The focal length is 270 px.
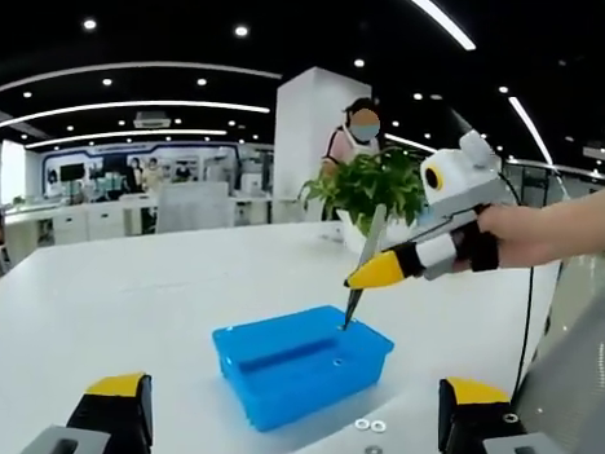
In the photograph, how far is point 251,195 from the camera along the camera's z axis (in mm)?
3262

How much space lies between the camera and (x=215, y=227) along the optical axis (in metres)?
1.766

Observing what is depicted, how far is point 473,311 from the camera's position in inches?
17.40

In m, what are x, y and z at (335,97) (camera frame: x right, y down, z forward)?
(0.422, -1.662, 3.201)

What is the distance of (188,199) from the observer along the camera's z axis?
1.658 metres

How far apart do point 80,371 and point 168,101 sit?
476.7cm

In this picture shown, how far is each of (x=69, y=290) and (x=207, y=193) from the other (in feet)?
4.508

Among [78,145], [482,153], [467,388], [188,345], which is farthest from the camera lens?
[78,145]

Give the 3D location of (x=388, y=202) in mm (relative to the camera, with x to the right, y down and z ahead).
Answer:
(247, -73, 758)

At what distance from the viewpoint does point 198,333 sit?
35.7 cm

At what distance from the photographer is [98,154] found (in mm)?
3876

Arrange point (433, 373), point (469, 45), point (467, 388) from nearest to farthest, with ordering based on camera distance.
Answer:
point (467, 388), point (433, 373), point (469, 45)

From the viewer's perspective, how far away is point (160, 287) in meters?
0.498

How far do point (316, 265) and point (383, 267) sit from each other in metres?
0.485

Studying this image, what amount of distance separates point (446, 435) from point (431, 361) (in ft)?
0.957

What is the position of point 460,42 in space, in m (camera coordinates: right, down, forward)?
(1.401, -1.684, 1.709)

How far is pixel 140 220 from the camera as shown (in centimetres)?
283.3

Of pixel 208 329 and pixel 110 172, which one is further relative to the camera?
pixel 110 172

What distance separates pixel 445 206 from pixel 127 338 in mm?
442

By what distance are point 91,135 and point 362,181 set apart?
5.373m

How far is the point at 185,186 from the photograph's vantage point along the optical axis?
65.08 inches

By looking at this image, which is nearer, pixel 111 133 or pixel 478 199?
pixel 478 199

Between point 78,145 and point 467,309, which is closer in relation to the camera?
point 467,309
